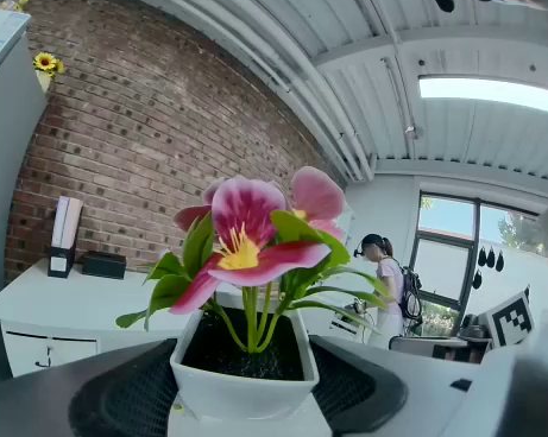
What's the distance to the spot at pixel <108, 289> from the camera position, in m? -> 0.501 m.
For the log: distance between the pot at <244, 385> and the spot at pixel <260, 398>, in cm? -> My estimate is 1.5 cm.
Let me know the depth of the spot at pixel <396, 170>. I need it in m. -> About 2.491 m.
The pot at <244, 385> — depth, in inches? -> The pot at <244, 385> sits about 2.4 in away.
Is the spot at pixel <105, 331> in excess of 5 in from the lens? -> Yes
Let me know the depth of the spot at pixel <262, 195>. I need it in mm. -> Maybe 101 mm.
